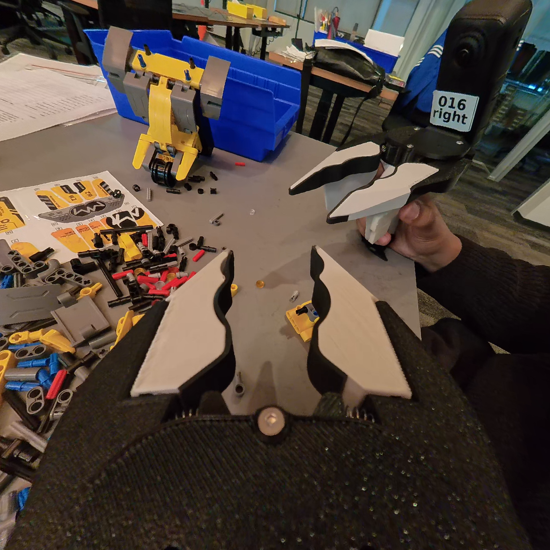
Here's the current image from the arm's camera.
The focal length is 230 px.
(1) Less than 6 inches from the camera: is that where the grey table at x=267, y=193 is? Yes or no?
Solution: no
(2) Tell me the distance from the camera to the sticker sheet at x=59, y=214. Report lengths in inches.
Solution: 9.2 inches
(3) Compute the depth of the blue bin at x=253, y=98 in camera coordinates. Report lengths in inches.
Solution: 12.7 inches
